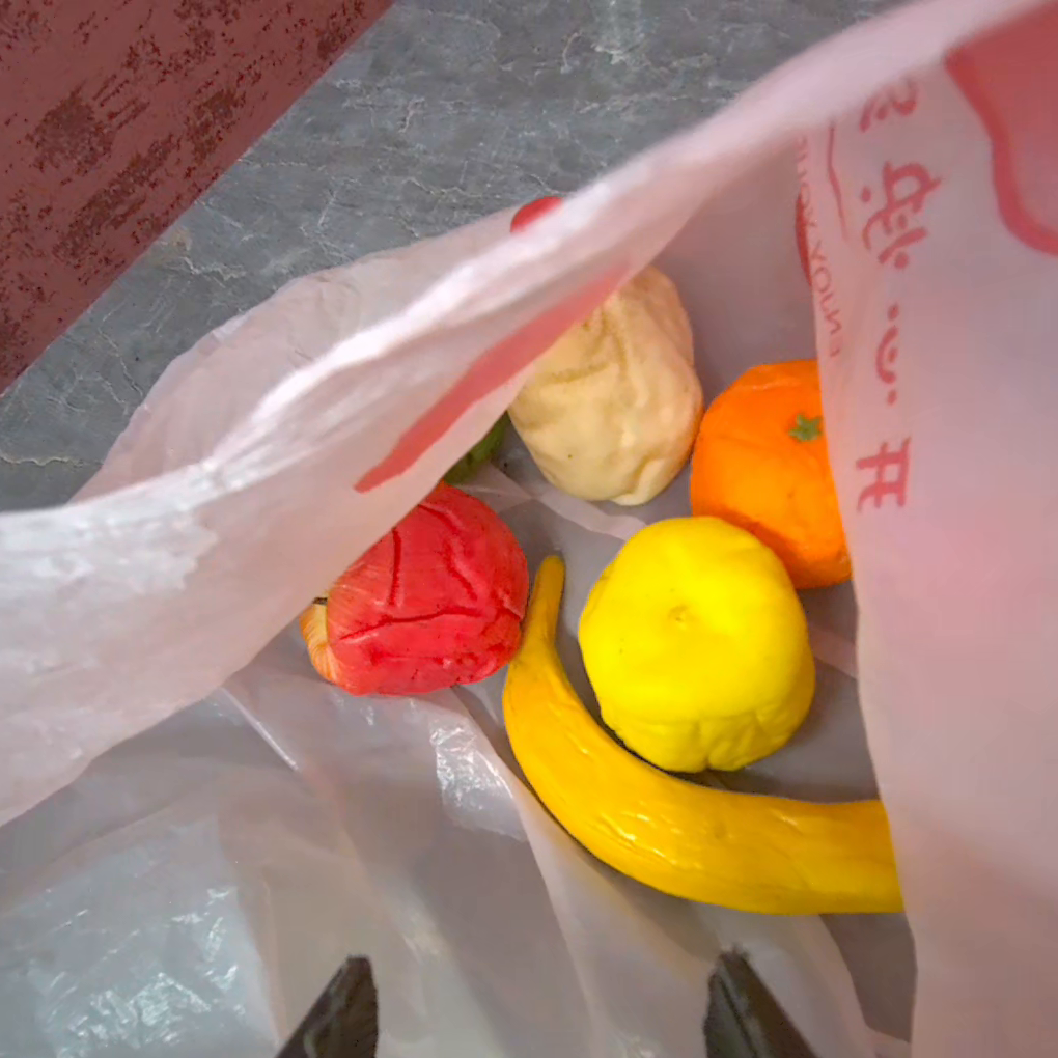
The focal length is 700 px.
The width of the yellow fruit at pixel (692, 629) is 5.7 centimeters.
